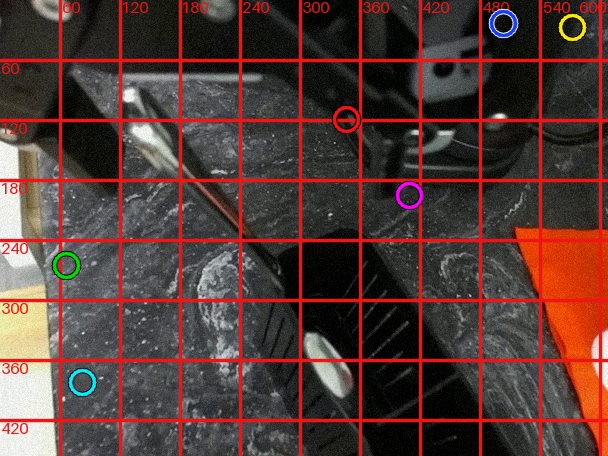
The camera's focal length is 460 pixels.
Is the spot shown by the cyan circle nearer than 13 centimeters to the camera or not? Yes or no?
no
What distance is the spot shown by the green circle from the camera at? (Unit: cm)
32.1 centimeters
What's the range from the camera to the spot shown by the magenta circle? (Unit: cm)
41.6 centimeters
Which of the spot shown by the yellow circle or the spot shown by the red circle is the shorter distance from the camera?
the spot shown by the yellow circle
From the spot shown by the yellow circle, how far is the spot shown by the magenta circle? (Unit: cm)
34.2 centimeters
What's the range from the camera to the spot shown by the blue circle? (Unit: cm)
7.8 centimeters
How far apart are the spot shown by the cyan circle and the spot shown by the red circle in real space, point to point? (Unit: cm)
29.3 centimeters
